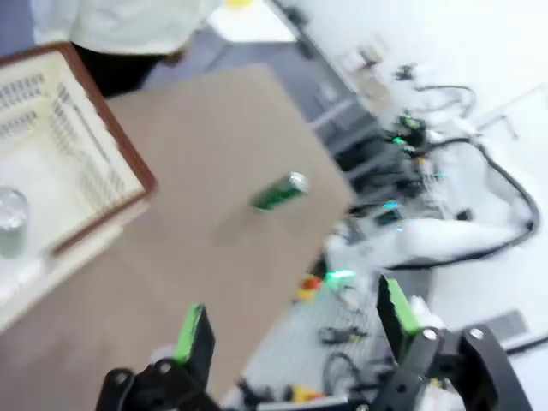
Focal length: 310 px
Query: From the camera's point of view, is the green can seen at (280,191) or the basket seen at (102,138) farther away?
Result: the green can
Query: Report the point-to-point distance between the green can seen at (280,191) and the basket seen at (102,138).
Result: ~41 cm
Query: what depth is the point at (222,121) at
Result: ~76 cm
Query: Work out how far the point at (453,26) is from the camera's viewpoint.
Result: ~312 cm
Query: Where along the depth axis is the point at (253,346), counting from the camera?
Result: ~58 cm
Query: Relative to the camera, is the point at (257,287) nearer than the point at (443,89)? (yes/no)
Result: yes
